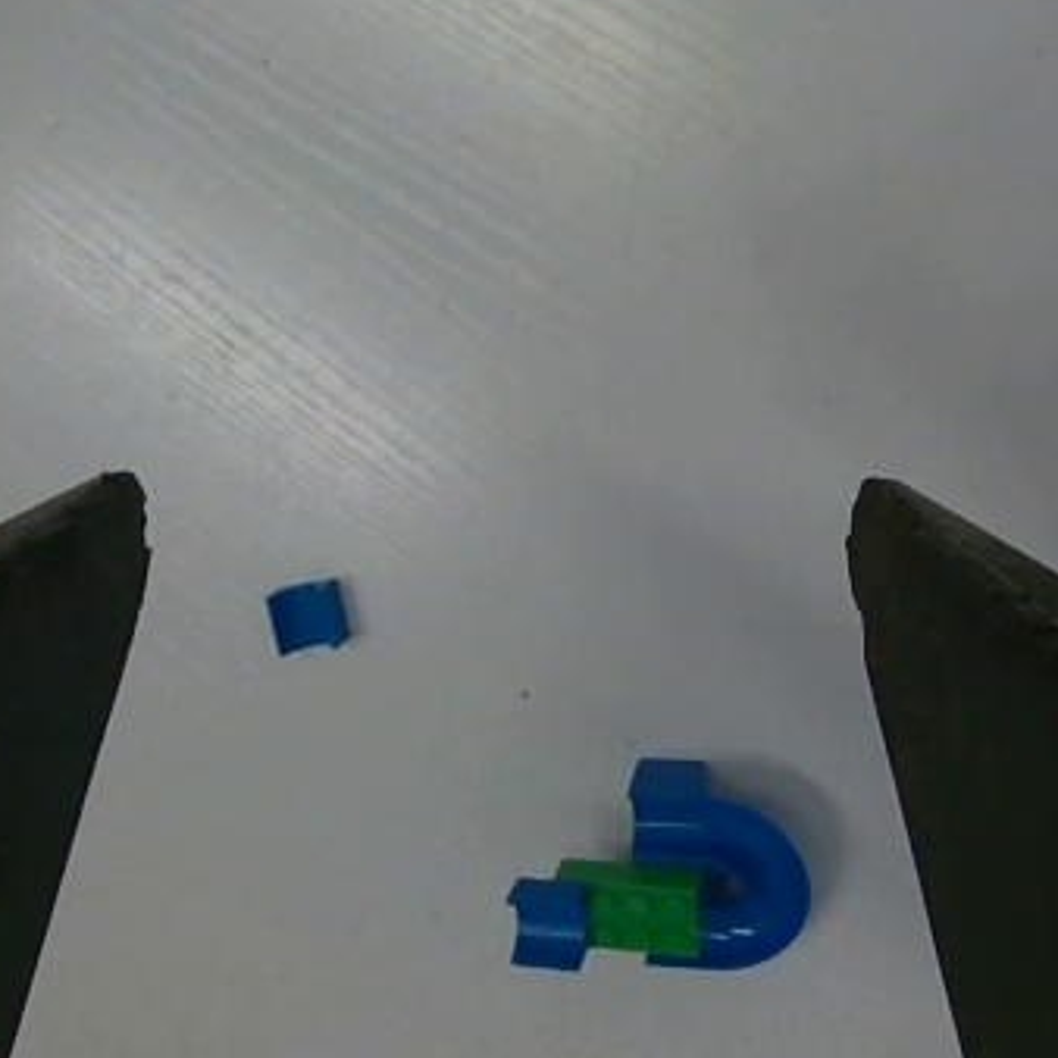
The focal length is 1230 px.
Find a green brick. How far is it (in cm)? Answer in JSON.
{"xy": [640, 906], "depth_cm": 26.4}
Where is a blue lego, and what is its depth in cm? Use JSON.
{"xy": [549, 906], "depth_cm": 26.6}
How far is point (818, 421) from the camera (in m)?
0.274
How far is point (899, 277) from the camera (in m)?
0.266
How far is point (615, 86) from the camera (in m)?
0.276
